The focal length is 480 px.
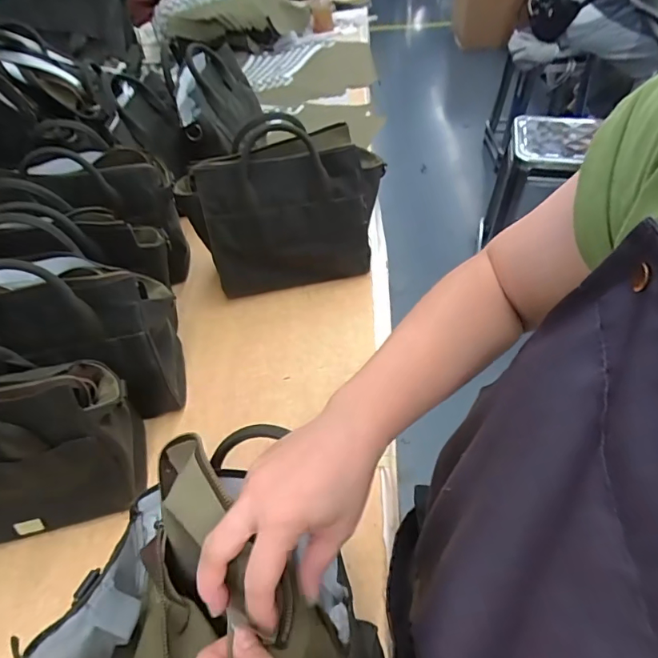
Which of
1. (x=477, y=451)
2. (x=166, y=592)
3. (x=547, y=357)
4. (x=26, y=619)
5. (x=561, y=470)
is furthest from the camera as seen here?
(x=26, y=619)

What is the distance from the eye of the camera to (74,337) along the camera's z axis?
0.529 meters

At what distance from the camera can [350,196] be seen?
0.675 m

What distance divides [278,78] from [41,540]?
3.955ft

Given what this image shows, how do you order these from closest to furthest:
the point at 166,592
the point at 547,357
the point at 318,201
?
the point at 547,357, the point at 166,592, the point at 318,201

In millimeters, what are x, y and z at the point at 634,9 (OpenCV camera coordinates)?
(1075, -1126, 1691)

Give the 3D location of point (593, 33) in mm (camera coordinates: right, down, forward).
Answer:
(972, -1087, 1764)

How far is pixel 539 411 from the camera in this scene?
0.743ft

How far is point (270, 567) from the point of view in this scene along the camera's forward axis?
28.0 centimetres

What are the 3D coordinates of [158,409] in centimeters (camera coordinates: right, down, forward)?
(-21.9, 10.3, 61.7)

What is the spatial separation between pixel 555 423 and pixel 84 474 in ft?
1.500

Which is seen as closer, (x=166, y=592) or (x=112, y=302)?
(x=166, y=592)

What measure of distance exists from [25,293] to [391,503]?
44.8cm

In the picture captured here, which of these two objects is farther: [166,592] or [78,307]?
[78,307]

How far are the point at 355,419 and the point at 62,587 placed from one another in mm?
406

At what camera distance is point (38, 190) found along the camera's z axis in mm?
566

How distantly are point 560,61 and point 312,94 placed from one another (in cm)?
111.4

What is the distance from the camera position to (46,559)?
517 millimetres

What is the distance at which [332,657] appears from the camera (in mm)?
372

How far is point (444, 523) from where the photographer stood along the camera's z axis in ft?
0.977

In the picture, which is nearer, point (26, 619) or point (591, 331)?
point (591, 331)

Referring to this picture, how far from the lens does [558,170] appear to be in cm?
137.6

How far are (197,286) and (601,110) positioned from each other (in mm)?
2048
